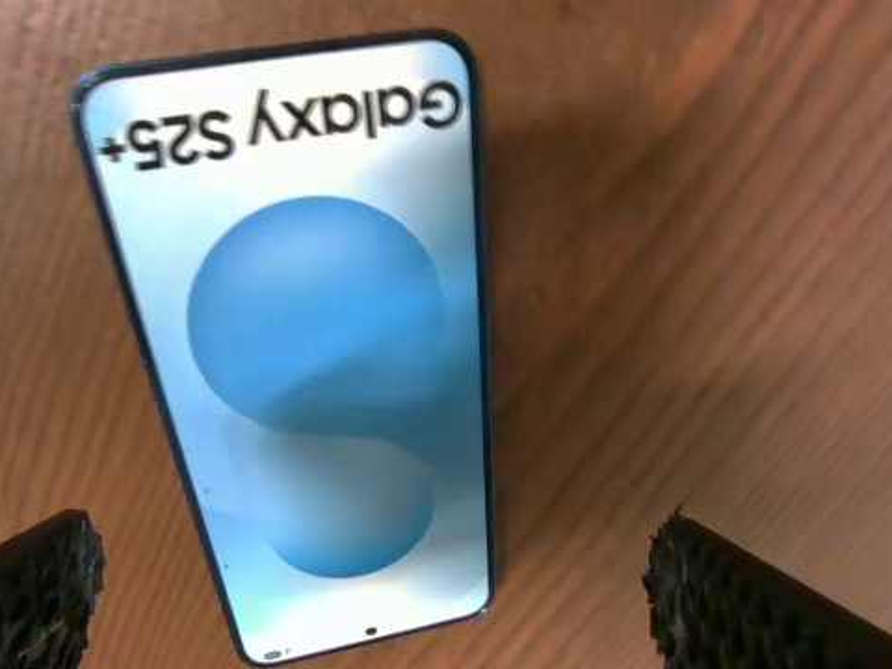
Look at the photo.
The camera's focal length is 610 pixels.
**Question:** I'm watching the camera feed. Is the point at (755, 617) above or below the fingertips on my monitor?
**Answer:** Below.

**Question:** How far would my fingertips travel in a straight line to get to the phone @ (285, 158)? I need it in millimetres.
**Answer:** 74mm.

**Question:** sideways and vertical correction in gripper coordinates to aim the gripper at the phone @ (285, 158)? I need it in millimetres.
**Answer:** Left: 18mm; up: 51mm.

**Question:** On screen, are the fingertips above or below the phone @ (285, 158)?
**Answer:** Below.

